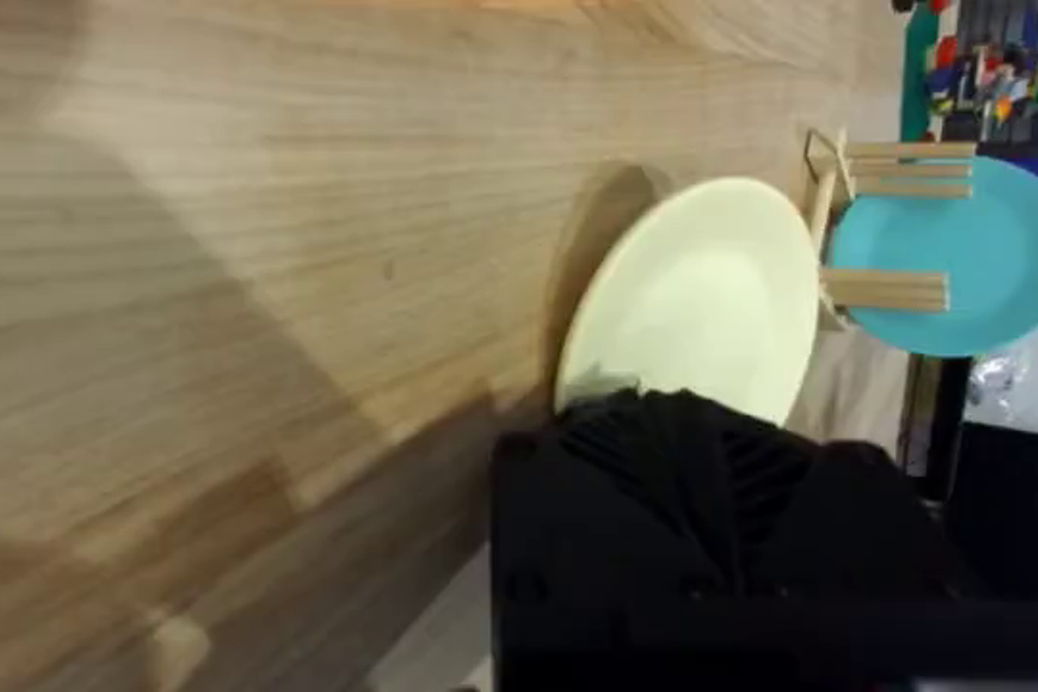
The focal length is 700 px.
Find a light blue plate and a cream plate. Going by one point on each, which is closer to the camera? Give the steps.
Light blue plate: at (994, 239), depth ≈ 37.9 cm
Cream plate: at (696, 318), depth ≈ 20.8 cm
Comparison: 20.8 < 37.9
Closer: cream plate
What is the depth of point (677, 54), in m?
0.225
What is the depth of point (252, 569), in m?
0.118
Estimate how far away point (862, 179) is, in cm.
40.1
